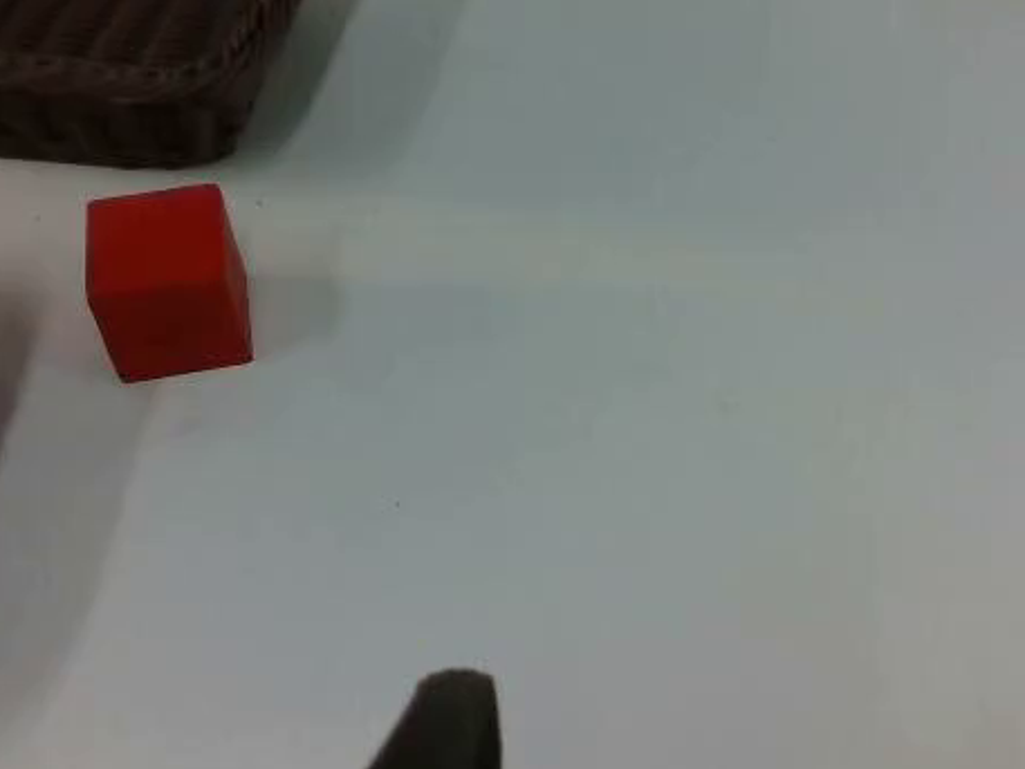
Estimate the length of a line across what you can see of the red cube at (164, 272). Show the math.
Physical size ~ 6.6 cm
Opposite edges: (152, 193), (180, 375)
Size in pixels = sqrt((180 - 152)**2 + (375 - 193)**2) = 184 px
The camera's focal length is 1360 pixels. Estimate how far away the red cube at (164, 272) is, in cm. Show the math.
Distance = focal length * physical size / size in pixels = 1360 * 6.6 / 184 = 48.8 cm
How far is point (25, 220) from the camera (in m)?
0.567
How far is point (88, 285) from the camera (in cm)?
46.9
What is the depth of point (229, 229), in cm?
50.7
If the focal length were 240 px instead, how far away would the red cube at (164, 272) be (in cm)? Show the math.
Distance = focal length * physical size / size in pixels = 240 * 6.6 / 184 = 8.6 cm
